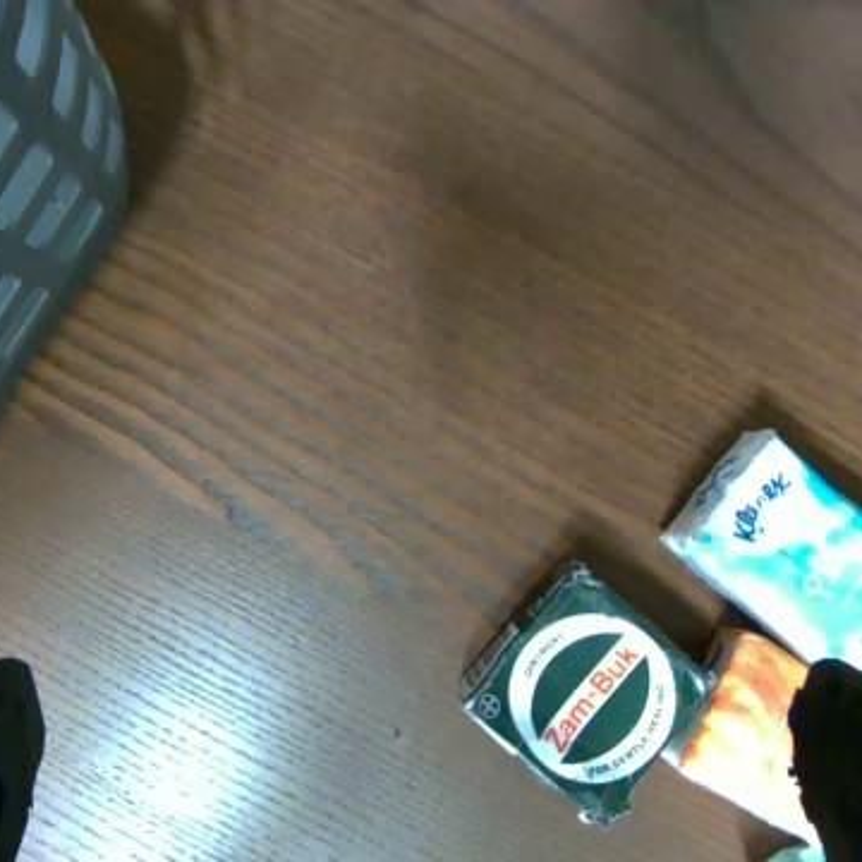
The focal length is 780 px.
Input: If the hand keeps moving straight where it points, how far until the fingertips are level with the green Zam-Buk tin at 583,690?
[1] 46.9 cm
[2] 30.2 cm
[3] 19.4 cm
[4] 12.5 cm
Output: [4]
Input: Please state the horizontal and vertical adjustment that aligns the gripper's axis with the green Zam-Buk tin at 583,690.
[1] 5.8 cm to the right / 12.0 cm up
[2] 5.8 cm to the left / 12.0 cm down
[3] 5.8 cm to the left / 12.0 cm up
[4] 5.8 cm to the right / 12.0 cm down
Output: [4]
